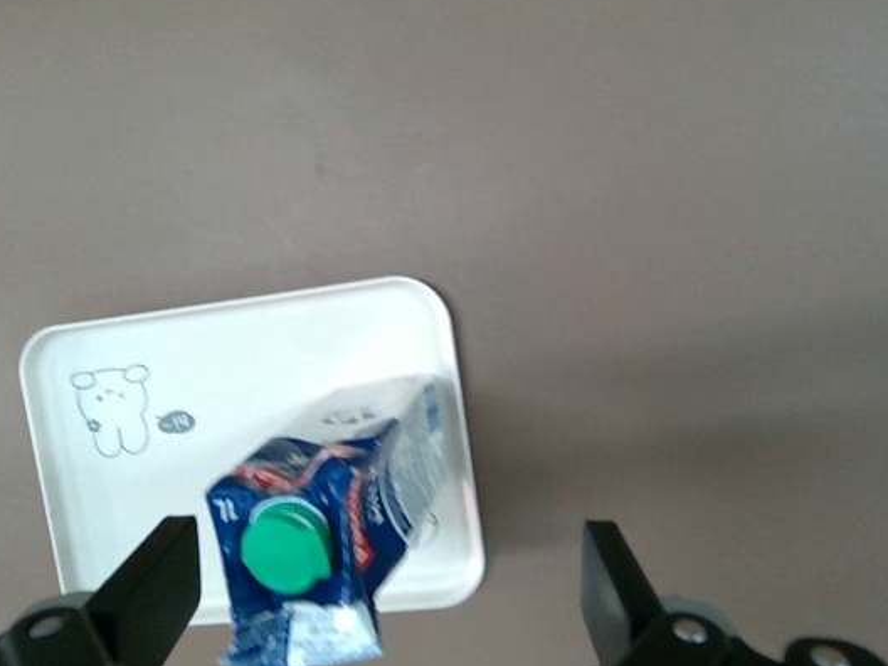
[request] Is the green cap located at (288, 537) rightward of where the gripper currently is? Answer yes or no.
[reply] No.
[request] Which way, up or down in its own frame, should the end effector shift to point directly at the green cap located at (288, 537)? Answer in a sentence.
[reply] To aim directly at the green cap located at (288, 537), the end effector must shift, in its own frame, down.
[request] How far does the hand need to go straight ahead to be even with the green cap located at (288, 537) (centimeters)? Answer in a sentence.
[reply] The remaining forward travel before the fingers are even with the green cap located at (288, 537) is 6.8 centimeters.
